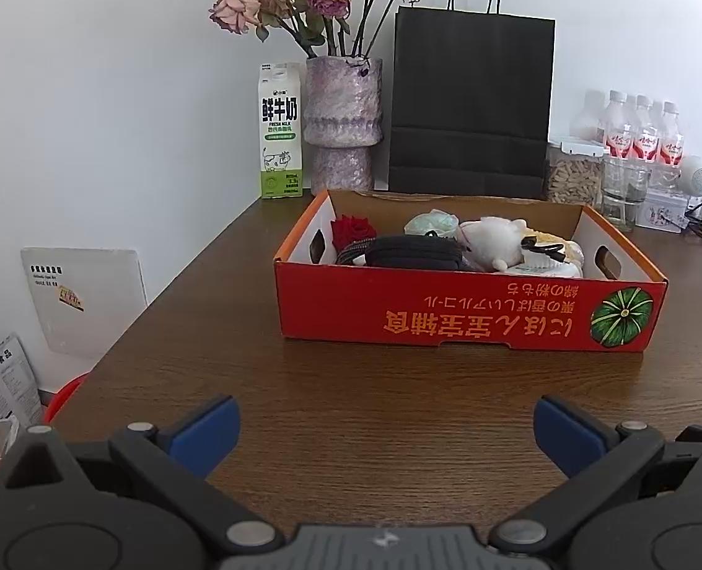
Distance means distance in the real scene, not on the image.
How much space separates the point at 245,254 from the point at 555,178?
1.663 feet

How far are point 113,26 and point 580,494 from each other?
3.489 feet

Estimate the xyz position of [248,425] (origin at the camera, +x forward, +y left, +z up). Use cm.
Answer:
(29.7, 7.0, -9.4)

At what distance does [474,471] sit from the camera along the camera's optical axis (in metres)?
0.255

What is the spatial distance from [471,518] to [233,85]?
825 mm

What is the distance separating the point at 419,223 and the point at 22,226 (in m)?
1.091

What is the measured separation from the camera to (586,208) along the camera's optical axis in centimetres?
51.3

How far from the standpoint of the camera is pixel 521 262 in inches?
16.03

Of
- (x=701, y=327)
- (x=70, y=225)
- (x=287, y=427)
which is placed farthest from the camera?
(x=70, y=225)

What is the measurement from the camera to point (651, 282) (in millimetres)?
341

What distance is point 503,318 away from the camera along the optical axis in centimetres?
35.0

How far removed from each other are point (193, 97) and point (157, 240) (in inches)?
12.86

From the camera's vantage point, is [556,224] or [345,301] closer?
[345,301]

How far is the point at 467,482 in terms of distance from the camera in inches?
9.78

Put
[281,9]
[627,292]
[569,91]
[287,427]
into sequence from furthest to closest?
[569,91]
[281,9]
[627,292]
[287,427]

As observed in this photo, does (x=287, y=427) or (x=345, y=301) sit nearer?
(x=287, y=427)

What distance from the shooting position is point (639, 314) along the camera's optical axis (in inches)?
13.03

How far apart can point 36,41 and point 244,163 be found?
2.106 feet

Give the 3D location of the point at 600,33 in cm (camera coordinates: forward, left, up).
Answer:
(66.7, -44.8, 46.5)

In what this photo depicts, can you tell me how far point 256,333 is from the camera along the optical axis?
15.81 inches

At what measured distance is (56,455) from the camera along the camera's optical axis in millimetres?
75

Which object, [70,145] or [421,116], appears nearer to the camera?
[421,116]

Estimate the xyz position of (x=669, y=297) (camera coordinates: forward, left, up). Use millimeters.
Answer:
(449, -371, -14)
